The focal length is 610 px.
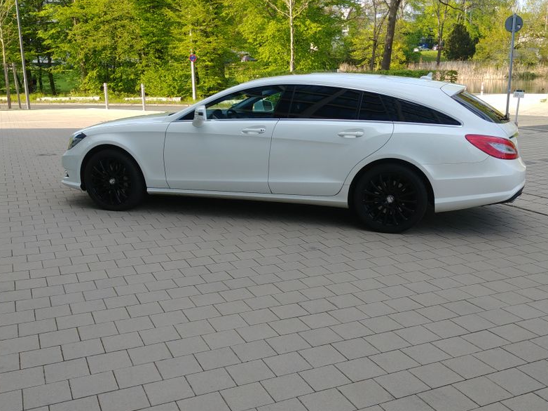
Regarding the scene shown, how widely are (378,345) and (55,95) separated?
45496 millimetres

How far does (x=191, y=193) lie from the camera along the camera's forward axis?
726cm

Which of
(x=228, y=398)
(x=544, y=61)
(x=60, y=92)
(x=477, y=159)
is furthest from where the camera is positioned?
(x=544, y=61)

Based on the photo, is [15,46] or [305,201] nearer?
[305,201]

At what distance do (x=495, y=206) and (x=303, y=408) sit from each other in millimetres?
5629

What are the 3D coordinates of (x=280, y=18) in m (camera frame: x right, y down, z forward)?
(0.41, -11.19, 36.65)

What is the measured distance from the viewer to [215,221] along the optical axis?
720 centimetres

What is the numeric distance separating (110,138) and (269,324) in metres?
3.98

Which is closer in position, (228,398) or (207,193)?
(228,398)

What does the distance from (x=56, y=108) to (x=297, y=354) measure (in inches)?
1240

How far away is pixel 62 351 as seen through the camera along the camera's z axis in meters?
3.91

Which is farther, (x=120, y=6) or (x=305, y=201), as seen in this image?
(x=120, y=6)

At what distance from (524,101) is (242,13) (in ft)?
58.5

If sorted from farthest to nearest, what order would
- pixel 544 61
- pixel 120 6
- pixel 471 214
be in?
pixel 544 61 > pixel 120 6 > pixel 471 214

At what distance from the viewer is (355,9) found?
131 ft

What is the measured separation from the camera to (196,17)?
37.5 metres

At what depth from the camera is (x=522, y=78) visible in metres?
57.7

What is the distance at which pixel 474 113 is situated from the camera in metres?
6.43

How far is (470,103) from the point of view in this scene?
21.9 feet

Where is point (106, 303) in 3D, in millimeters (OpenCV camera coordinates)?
(-1280, 749, 4701)

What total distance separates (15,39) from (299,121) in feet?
138

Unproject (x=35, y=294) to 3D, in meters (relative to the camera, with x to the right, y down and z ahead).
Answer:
(-1.89, 0.71, 4.88)

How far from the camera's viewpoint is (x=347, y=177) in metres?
6.58
